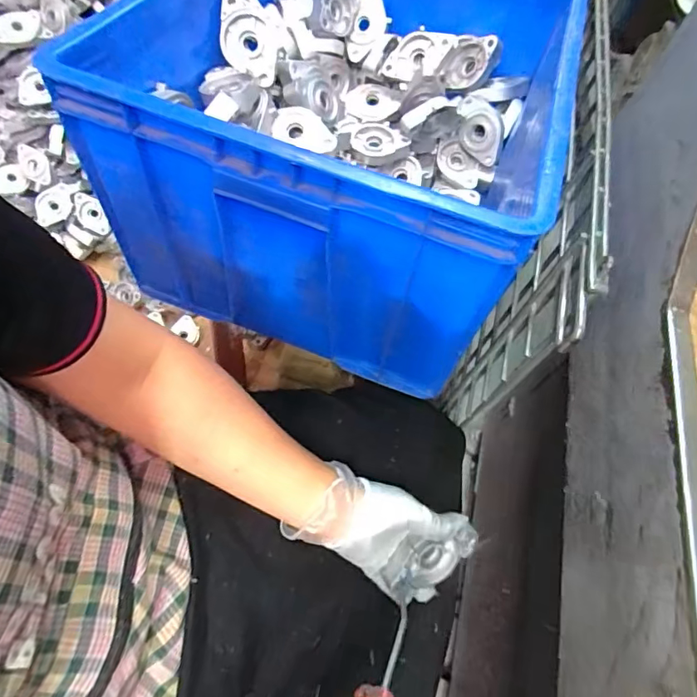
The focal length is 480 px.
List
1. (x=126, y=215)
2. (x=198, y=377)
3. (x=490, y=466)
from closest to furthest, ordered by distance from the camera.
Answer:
(x=198, y=377)
(x=126, y=215)
(x=490, y=466)

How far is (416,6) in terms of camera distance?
28.53 inches

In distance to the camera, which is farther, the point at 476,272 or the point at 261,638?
the point at 261,638

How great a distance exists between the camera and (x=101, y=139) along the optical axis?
0.399 m

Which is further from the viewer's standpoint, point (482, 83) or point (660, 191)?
point (482, 83)

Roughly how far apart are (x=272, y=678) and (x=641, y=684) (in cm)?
29.9

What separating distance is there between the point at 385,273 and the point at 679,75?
1.126ft

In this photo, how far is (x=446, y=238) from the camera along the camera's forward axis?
0.354 meters

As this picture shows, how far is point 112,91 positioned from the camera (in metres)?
0.341

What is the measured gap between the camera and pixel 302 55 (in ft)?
2.031

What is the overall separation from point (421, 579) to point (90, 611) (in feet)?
1.001

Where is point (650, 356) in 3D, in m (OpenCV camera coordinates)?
(0.227, 0.005, 0.352)

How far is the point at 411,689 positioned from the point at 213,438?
0.348 m

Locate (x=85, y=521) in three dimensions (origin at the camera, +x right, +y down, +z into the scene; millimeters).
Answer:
(-184, 120, 356)

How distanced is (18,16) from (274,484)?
1128mm

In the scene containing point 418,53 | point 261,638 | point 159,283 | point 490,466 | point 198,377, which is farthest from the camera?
point 490,466

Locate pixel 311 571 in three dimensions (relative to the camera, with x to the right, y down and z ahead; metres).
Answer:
(-0.035, 0.212, 0.481)

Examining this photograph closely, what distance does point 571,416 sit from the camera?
17.82 inches

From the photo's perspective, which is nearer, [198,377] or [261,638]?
[198,377]

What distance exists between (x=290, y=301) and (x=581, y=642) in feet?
1.258

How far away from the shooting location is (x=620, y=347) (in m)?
0.396

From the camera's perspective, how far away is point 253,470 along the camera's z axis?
410 mm

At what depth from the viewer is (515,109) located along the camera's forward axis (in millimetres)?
702
